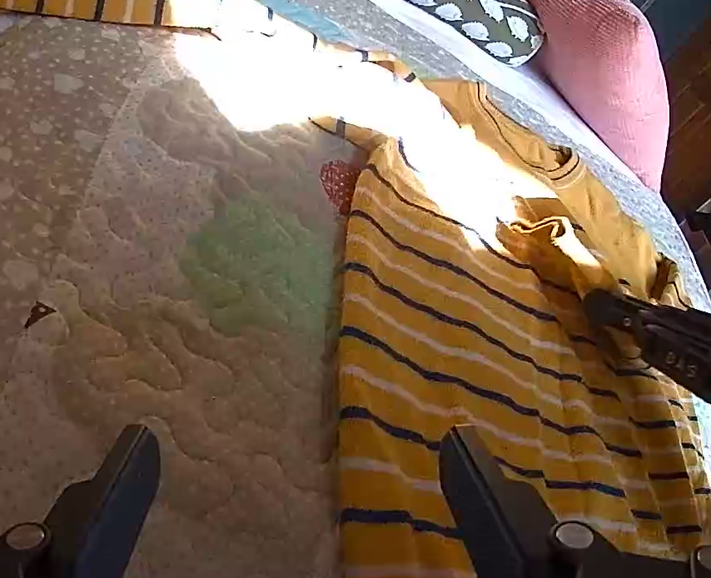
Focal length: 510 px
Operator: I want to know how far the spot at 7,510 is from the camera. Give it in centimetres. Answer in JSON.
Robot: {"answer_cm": 11.6}
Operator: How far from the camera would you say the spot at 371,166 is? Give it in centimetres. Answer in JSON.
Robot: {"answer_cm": 31.1}
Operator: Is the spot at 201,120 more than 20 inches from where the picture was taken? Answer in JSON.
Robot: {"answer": false}
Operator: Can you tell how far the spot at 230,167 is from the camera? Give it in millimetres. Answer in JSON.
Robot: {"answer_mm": 267}
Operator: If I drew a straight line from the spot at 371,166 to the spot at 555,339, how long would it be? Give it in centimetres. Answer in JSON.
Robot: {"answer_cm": 16.6}
